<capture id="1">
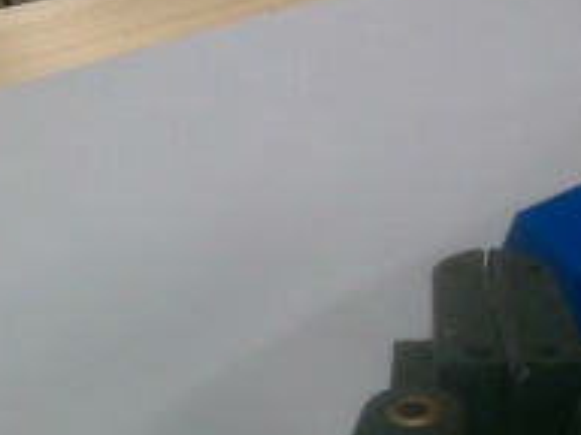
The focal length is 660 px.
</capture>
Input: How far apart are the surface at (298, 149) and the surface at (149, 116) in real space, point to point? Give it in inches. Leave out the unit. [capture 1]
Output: 2.1
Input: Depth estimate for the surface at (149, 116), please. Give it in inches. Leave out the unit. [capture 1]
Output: 9.2
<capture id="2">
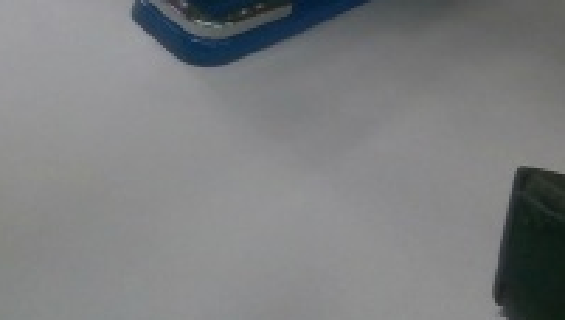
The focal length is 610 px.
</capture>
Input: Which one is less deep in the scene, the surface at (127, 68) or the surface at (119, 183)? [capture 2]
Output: surface at (119, 183)
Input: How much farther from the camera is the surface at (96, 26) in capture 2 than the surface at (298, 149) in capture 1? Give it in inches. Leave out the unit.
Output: 1.3
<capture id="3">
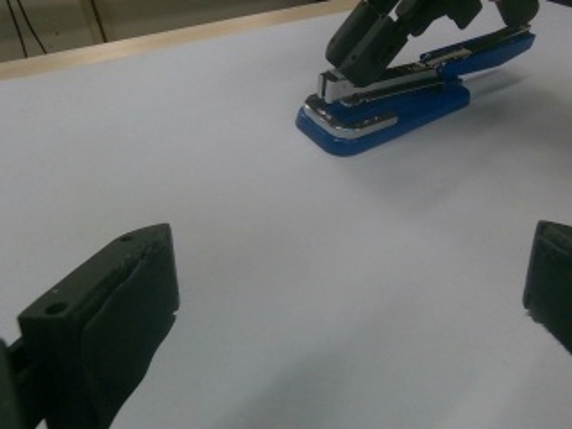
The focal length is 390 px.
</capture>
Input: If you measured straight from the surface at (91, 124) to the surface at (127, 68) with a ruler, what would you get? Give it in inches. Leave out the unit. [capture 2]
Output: 1.4
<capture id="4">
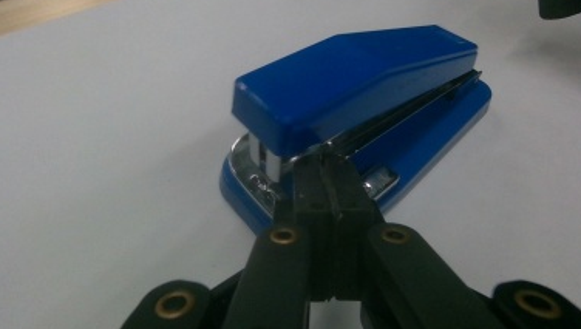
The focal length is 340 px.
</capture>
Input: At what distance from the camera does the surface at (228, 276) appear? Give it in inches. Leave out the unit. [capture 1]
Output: 7.2
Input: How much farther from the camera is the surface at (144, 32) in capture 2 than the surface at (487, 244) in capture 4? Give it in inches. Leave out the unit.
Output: 5.1
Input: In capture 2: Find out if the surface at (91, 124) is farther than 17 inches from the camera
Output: No.
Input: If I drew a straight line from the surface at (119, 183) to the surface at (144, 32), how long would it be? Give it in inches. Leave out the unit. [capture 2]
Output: 3.5
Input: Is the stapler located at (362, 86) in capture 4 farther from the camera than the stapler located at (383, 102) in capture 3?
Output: No.
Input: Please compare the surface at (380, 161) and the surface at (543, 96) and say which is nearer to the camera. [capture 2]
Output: surface at (380, 161)
